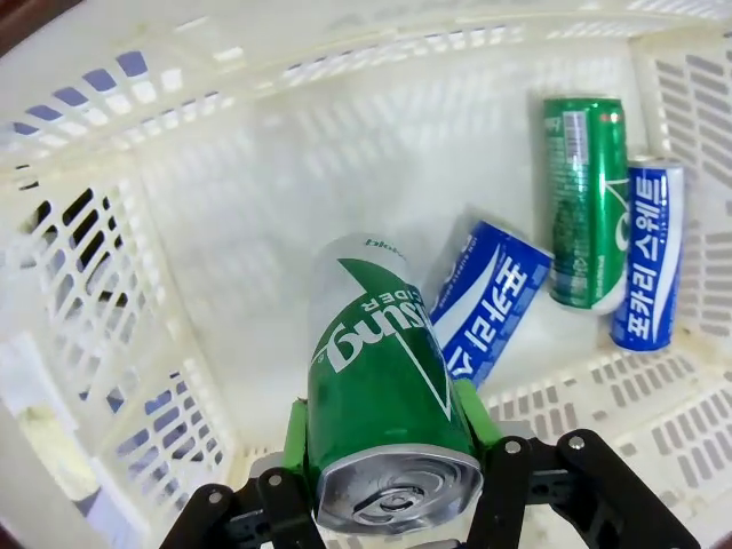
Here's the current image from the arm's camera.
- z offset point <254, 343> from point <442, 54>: 2 inches
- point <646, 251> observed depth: 9 inches
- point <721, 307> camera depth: 8 inches
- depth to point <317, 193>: 10 inches
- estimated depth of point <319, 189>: 9 inches
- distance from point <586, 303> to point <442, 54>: 7 inches
